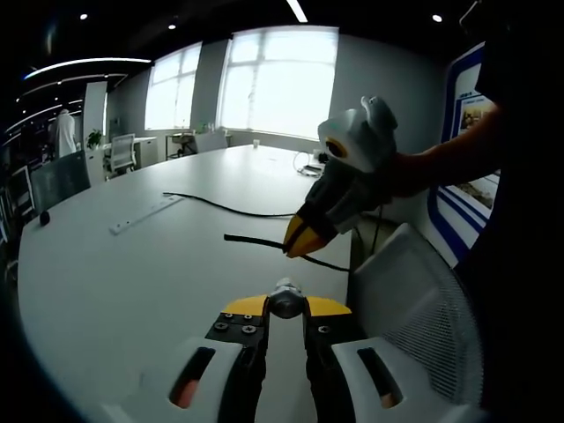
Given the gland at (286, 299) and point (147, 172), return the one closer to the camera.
The gland at (286, 299).
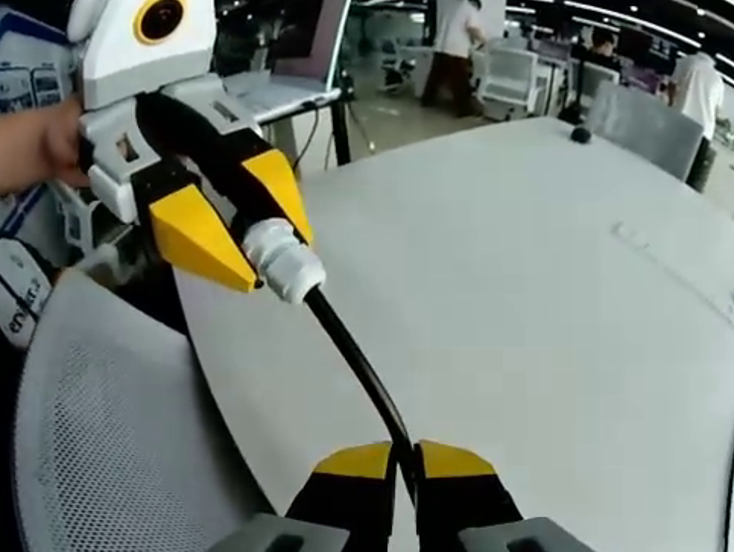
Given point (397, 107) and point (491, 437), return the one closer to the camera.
Point (491, 437).
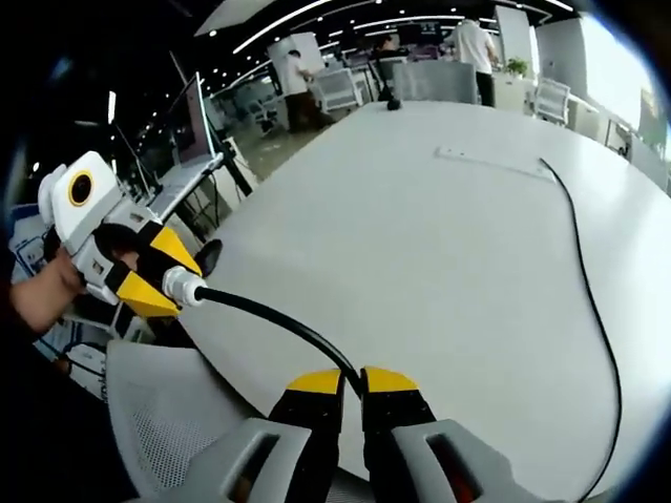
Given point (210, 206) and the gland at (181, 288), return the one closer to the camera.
The gland at (181, 288).
